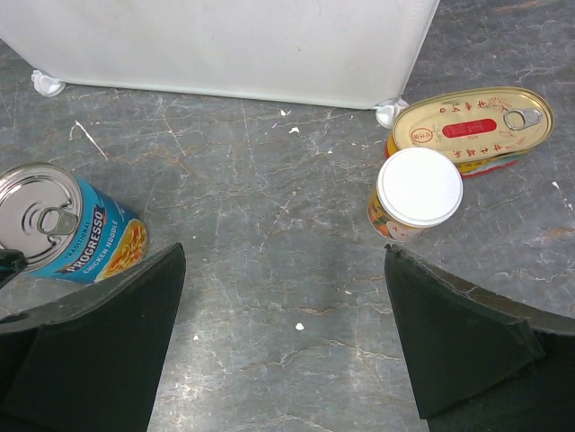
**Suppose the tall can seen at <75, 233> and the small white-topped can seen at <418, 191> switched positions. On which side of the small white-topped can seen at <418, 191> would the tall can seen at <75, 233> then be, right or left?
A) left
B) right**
B

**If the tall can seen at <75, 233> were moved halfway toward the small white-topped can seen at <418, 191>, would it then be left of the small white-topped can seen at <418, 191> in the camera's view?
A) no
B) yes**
B

